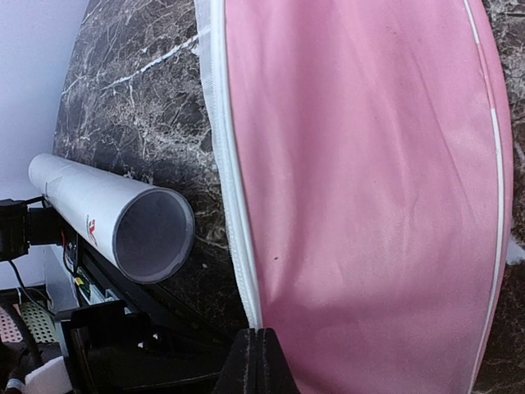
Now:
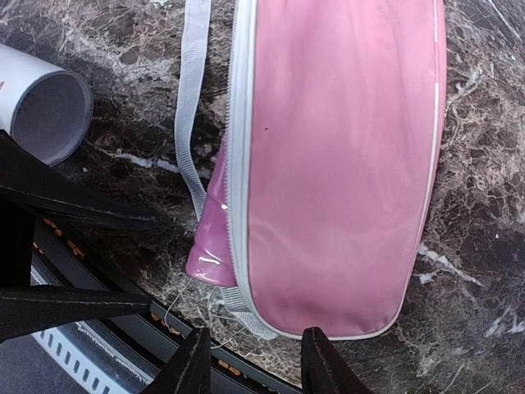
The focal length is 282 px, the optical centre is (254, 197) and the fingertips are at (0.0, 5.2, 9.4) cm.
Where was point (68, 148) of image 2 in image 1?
[180, 256]
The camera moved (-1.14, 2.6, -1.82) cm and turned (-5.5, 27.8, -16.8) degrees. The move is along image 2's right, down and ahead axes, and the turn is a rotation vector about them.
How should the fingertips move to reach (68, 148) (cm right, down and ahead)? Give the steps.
In image 1: (180, 256)
Lens distortion: too large to triangulate
Estimated depth ≈ 16.3 cm
Right of the camera ≈ -12.9 cm
Down from the camera ≈ -3.4 cm
Offset = (right, down, depth) - fingertips = (-12.9, -3.4, 16.3) - (0.0, 5.2, 9.4) = (-12.9, -8.6, 6.9) cm
If I closed now, would that point be between the fingertips? no
